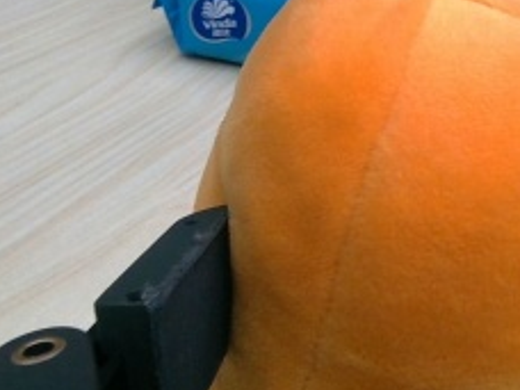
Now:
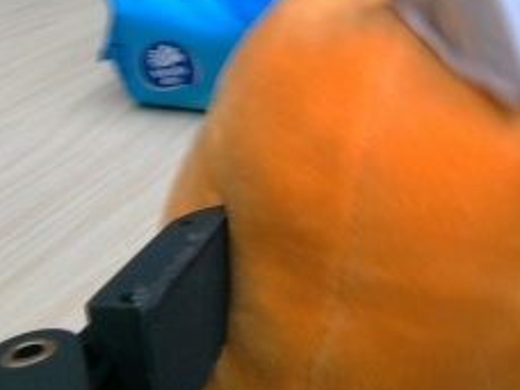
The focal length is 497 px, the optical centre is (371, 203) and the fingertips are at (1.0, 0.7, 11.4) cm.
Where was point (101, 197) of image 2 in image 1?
[152, 140]
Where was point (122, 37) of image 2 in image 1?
out of view
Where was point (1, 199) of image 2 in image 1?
[56, 134]
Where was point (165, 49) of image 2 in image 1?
[218, 1]
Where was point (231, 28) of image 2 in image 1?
out of view
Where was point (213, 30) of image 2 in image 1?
out of view
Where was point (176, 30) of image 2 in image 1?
out of view
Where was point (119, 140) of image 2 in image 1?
[168, 86]
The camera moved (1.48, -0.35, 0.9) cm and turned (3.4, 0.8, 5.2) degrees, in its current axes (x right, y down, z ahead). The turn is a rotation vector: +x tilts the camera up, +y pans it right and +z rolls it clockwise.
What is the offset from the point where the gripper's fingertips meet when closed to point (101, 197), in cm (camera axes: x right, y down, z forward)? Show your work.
In image 1: (152, 140)
Lens distortion: small
Without the rotation = (152, 140) rotated by (-3.4, -0.8, -5.2) degrees = (141, 190)
Parallax in x = 141 − 101 = 40 px
Pixels from centre = 141 − 371 = -230 px
Depth = (focal length × move right − pixels from centre × move ahead) / parallax = (497 × 1.48 − (-230) × 0.9) / 40 = (735.56 − (-207)) / 40 = 942.56 / 40 = 23.6 cm
Right of the camera = (x − centre x) × depth / focal length = (101 − 371) × 23.6 / 497 = -12.8 cm
Down from the camera = (y − centre y) × depth / focal length = (197 − 203) × 23.6 / 497 = -0.3 cm
From the fingertips = (right, down, depth) − fingertips = (-12.8, -0.3, 23.6) − (1.0, 0.7, 11.4) = (-13.8, -1.0, 12.2) cm
Between the fingers? no
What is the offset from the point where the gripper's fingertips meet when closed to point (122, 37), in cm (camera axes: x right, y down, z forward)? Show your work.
In image 1: out of view, so can't triangulate
Depth ≈ 26.9 cm
Right of the camera ≈ -13.7 cm
Down from the camera ≈ -9.1 cm
From the fingertips = (right, down, depth) − fingertips = (-13.7, -9.1, 26.9) − (1.0, 0.7, 11.4) = (-14.7, -9.8, 15.5) cm
Between the fingers? no
